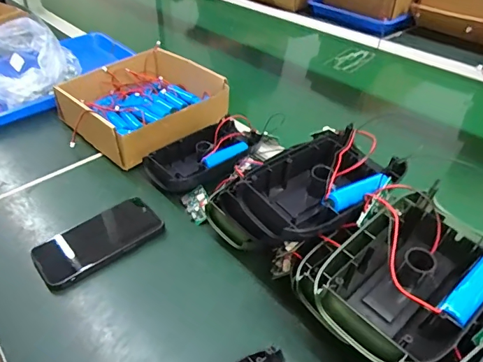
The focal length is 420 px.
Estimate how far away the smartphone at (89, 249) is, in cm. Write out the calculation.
Edge pixels: (39, 274), (152, 209)
Real size across the line of sight ≈ 15.5 cm
Size in pixels = √((152 - 39)² + (274 - 209)²) = 130 px
Depth = focal length × real size / size in pixels = 420 × 15.5 / 130 = 50.1 cm
